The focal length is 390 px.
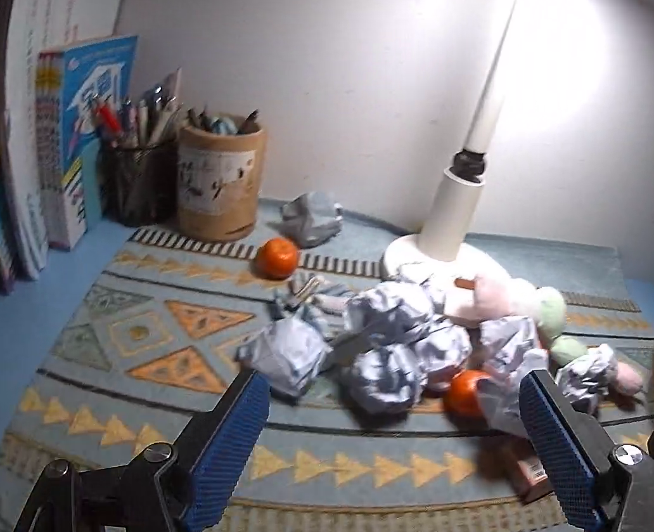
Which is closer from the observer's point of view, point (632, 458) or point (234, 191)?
point (632, 458)

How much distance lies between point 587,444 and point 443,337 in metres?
0.227

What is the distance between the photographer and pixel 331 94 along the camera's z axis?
1.338 feet

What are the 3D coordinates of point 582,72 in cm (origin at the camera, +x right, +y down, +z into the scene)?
(29.8, -23.9, 35.2)

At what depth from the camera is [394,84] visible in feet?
1.294

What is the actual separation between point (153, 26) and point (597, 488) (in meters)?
0.528

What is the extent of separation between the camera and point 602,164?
0.412m

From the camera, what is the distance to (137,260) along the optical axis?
382 millimetres

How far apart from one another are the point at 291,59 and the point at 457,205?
0.245m

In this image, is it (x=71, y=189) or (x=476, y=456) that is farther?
(x=71, y=189)

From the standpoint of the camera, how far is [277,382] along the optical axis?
0.275 meters

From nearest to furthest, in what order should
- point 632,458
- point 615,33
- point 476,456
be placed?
point 632,458 < point 476,456 < point 615,33

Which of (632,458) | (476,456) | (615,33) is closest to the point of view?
(632,458)

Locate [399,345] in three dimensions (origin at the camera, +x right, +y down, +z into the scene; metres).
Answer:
(0.052, 0.058, 0.278)

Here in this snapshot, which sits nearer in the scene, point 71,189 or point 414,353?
point 414,353

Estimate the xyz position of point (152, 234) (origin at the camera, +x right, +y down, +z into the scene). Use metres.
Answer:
(-0.206, -0.036, 0.423)

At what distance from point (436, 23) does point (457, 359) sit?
344mm

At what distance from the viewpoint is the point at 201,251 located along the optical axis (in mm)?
412

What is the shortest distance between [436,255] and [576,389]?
21.7 centimetres

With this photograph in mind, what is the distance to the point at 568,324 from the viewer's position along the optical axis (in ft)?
1.324

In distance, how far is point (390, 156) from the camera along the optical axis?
44.3cm

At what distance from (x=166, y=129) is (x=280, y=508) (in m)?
0.391

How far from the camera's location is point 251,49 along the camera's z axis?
383 mm
